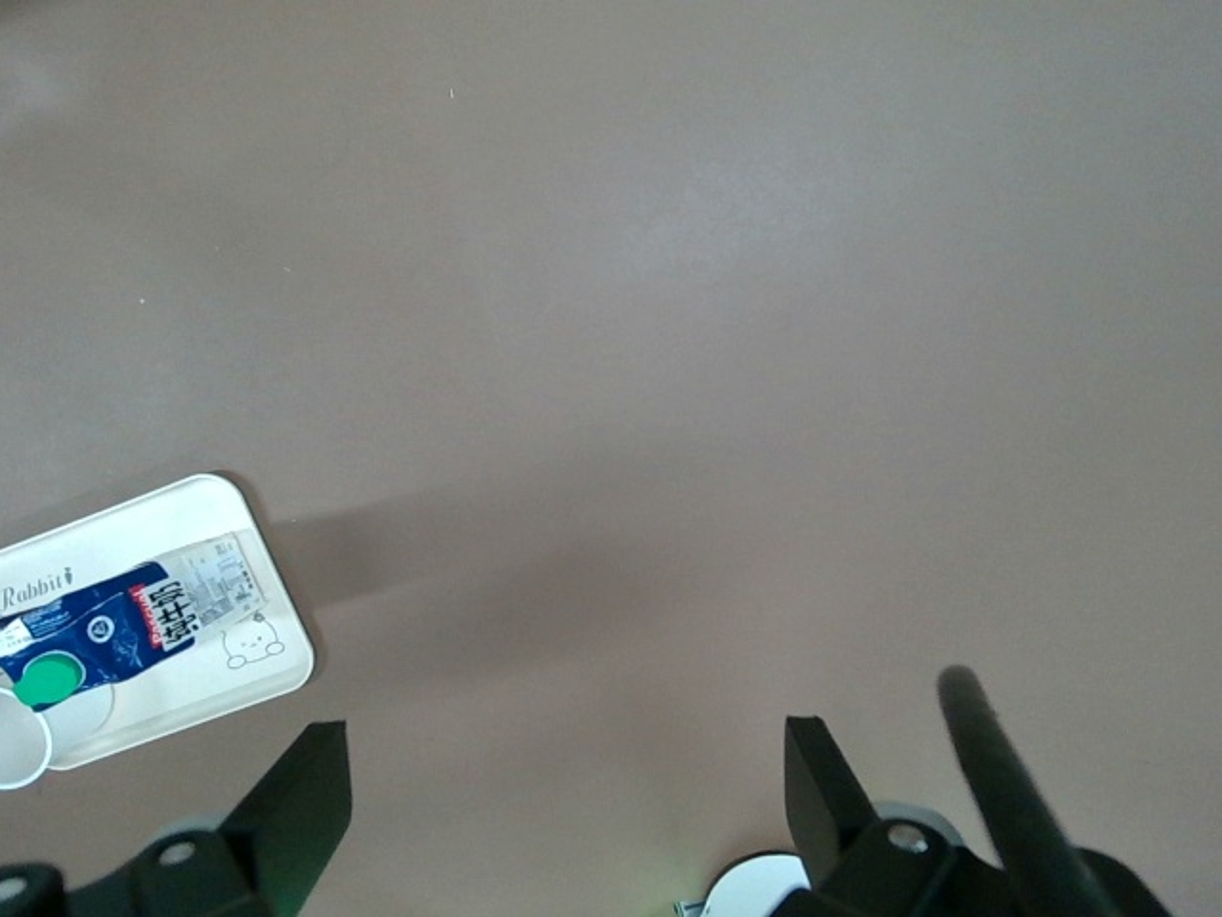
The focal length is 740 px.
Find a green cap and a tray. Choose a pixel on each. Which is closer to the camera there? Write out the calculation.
Green cap: pixel (52, 677), depth ≈ 47.7 cm
Tray: pixel (260, 660), depth ≈ 69.5 cm
Depths: 47.7 < 69.5
Closer: green cap
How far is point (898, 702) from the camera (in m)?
0.693
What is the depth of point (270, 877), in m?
0.115
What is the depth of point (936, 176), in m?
0.610
